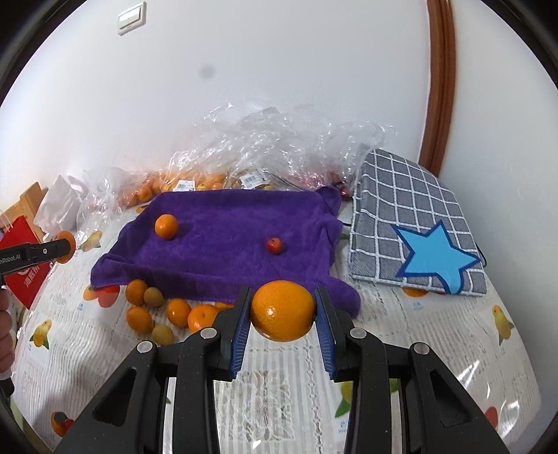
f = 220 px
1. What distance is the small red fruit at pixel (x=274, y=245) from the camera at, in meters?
roughly 0.297 metres
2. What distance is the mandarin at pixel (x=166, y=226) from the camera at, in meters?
roughly 0.316 metres
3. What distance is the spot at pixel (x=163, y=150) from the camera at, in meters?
roughly 0.486 metres
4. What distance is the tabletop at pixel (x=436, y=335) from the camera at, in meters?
roughly 0.191 metres
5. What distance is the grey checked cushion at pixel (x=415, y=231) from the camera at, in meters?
roughly 0.307 metres
